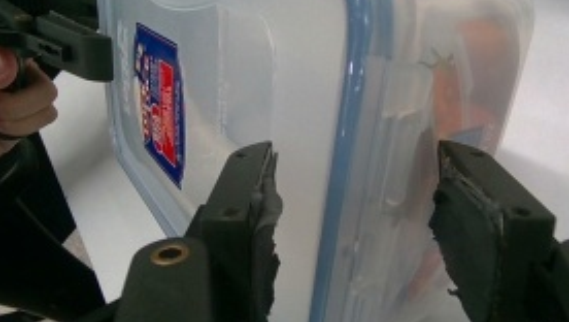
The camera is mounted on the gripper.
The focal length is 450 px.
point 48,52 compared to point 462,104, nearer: Point 462,104.
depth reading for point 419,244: 12.4 centimeters.
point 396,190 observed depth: 9.7 centimeters.
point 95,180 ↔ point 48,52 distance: 13.9 centimeters.
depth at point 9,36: 22.9 centimeters.
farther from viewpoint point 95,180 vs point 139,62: Point 95,180.
